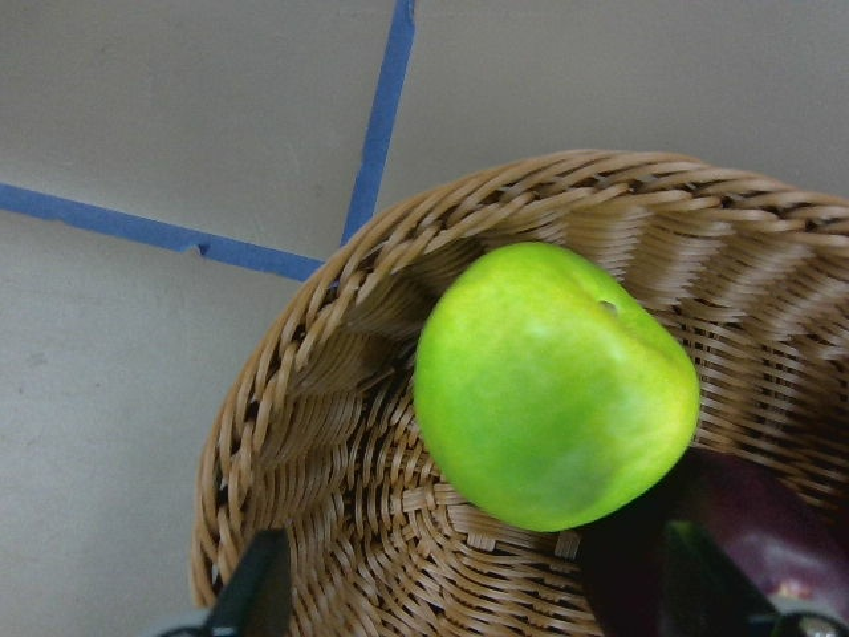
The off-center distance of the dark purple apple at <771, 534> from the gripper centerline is 86 mm right.
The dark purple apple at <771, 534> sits 175 mm from the camera.
